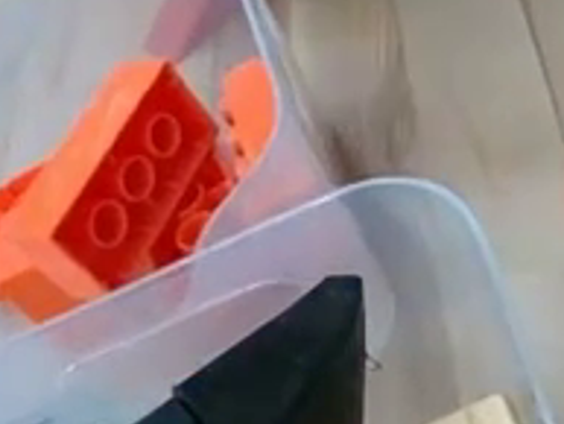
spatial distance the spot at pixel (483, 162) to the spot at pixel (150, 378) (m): 0.118
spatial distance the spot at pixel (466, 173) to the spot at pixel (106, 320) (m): 0.121
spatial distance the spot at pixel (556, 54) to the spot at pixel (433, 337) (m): 0.112
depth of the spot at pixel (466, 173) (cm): 27.8
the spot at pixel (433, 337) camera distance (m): 0.231
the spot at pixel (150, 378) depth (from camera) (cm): 21.7
